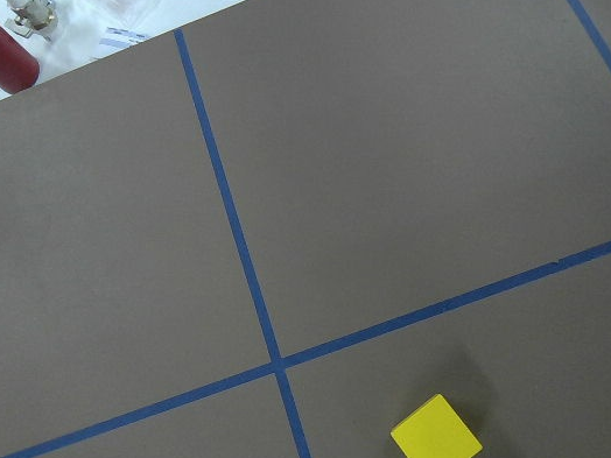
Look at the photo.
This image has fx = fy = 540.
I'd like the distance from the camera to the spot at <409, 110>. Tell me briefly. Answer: 55.5 cm or so.
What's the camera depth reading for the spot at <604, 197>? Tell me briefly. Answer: Approximately 49.7 cm.
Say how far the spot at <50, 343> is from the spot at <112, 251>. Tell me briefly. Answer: Just about 11.1 cm.
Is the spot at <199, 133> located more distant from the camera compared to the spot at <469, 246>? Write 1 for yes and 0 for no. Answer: 1
